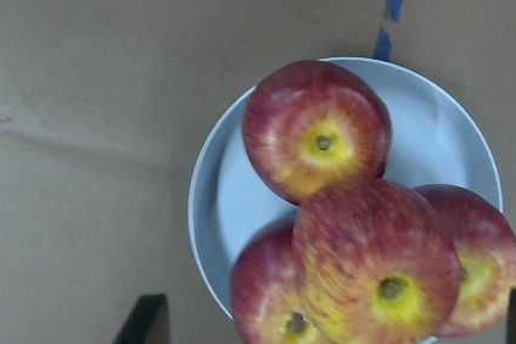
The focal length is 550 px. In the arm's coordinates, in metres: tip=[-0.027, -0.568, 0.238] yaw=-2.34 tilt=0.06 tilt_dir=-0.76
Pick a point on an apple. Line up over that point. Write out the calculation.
Apple: pixel (381, 266)
Where the gripper would land: (323, 234)
Error right in the picture ~ 0.024 m
Error up in the picture ~ -0.012 m
Picture right, in the arm's axes = (cos(yaw), sin(yaw)) = (cos(-2.34), sin(-2.34)) = (-0.696, -0.718)
Picture up, in the arm's axes = (-sin(yaw), cos(yaw)) = (0.718, -0.696)
Move = error right * picture right + error up * picture up = 0.024 * (-0.696, -0.718) + (-0.012) * (0.718, -0.696) = (-0.025, -0.009) m
Goal = tip + move = (-0.027, -0.568) + (-0.025, -0.009) = (-0.052, -0.577) m
Distance to move = sqrt((-0.025)**2 + (-0.009)**2) = 0.027 m
Already lined up (within 0.02 m)? 0.027 >= 0.02, so no
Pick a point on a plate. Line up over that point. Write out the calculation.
Plate: pixel (435, 131)
Where the gripper would land: (323, 234)
Error right in the picture ~ 0.073 m
Error up in the picture ~ 0.033 m
Picture right, in the arm's axes = (cos(yaw), sin(yaw)) = (cos(-2.34), sin(-2.34)) = (-0.696, -0.718)
Picture up, in the arm's axes = (-sin(yaw), cos(yaw)) = (0.718, -0.696)
Move = error right * picture right + error up * picture up = 0.073 * (-0.696, -0.718) + 0.033 * (0.718, -0.696) = (-0.027, -0.075) m
Goal = tip + move = (-0.027, -0.568) + (-0.027, -0.075) = (-0.054, -0.643) m
Distance to move = sqrt((-0.027)**2 + (-0.075)**2) = 0.080 m
Already lined up (within 0.02 m)? 0.080 >= 0.02, so no
